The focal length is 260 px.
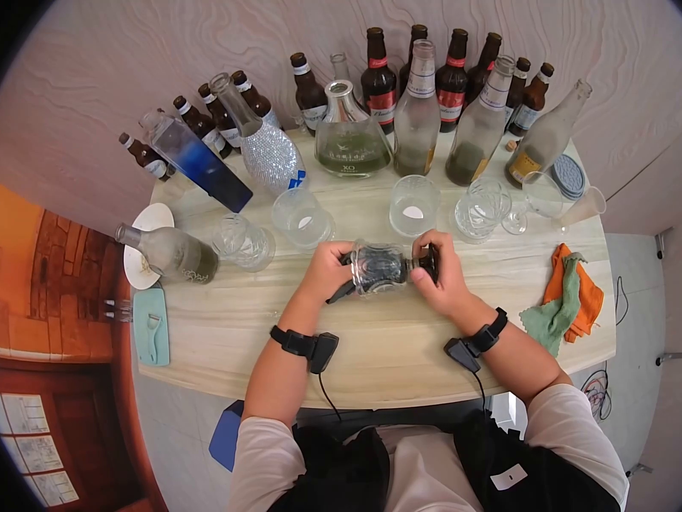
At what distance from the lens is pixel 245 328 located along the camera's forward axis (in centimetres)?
46.2

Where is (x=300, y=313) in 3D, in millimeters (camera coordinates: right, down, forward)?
(-65, 91, 408)

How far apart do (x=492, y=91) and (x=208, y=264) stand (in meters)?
0.57

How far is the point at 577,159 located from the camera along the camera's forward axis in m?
0.44

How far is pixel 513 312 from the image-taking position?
15.53 inches

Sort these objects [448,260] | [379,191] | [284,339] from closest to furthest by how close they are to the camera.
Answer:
[448,260], [284,339], [379,191]

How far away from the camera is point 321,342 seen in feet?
1.34

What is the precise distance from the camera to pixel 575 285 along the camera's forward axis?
1.129 ft

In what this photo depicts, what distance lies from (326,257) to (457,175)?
0.29 metres

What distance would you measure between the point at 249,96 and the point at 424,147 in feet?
1.15

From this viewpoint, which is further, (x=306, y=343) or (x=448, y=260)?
(x=306, y=343)

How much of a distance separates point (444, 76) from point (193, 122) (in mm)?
519

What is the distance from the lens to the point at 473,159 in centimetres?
38.8

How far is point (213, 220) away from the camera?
550 millimetres

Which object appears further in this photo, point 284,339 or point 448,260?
point 284,339

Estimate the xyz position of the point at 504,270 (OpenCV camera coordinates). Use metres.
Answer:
(0.301, 0.026, 0.418)

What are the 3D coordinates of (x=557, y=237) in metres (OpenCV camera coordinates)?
(0.452, -0.041, 0.415)

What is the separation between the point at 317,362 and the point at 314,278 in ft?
0.46

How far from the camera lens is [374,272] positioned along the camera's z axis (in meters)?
0.36

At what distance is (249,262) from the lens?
0.47 meters

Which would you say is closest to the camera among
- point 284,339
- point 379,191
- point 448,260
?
point 448,260

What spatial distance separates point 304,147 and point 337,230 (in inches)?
8.74
